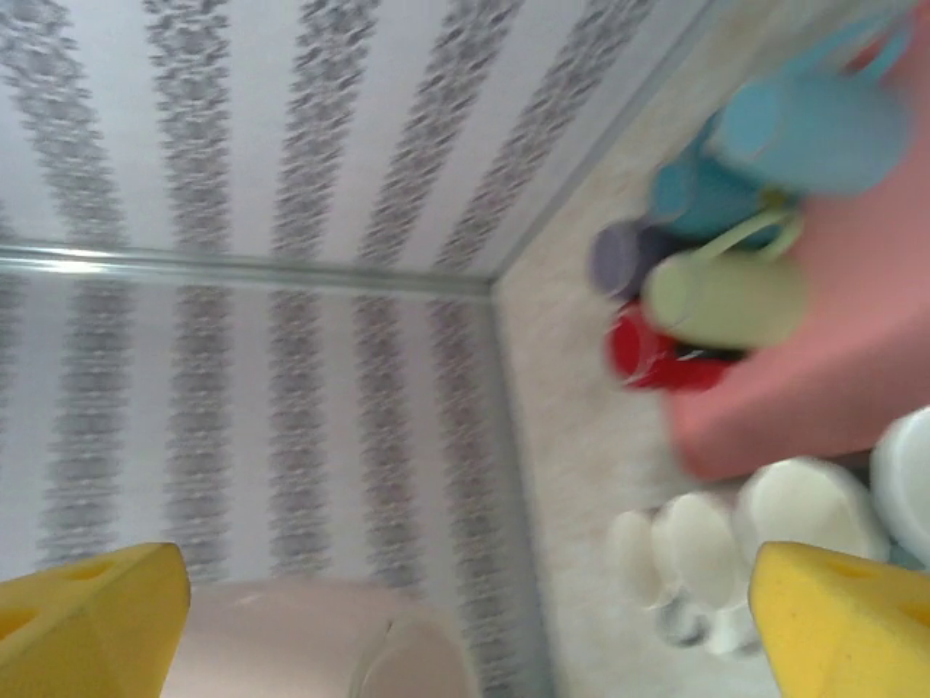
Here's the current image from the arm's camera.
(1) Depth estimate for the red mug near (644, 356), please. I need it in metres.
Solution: 0.504
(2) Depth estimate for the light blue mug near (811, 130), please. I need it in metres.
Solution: 0.361
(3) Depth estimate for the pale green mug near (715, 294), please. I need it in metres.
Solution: 0.428
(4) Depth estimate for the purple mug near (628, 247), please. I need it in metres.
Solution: 0.525
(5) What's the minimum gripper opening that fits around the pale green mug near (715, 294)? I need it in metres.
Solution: 0.121
